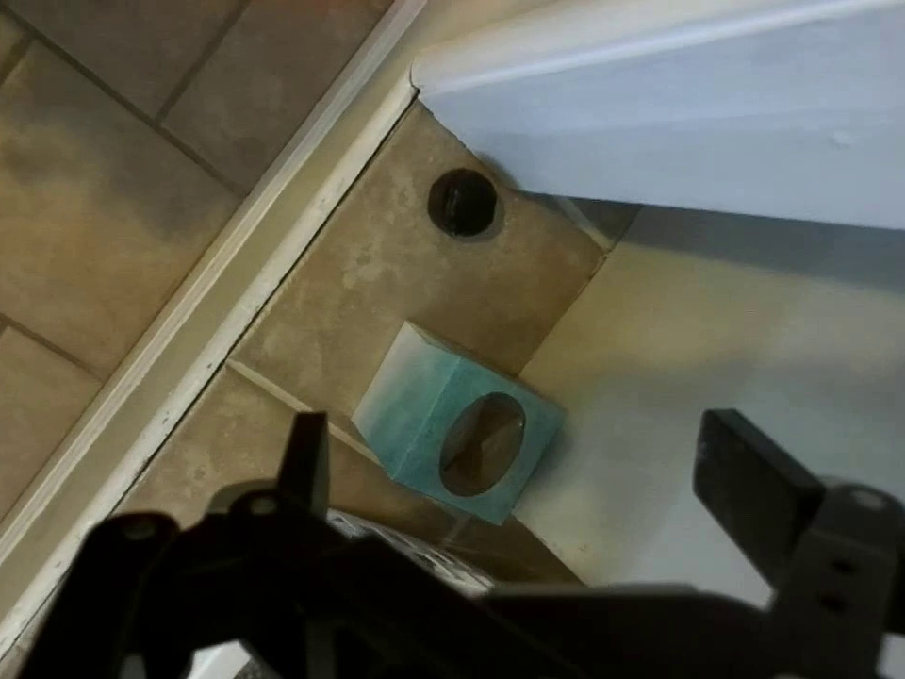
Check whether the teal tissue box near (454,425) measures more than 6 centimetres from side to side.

yep

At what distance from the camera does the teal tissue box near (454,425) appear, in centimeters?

54.2 centimetres

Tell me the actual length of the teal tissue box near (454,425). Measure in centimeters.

16.2 centimetres

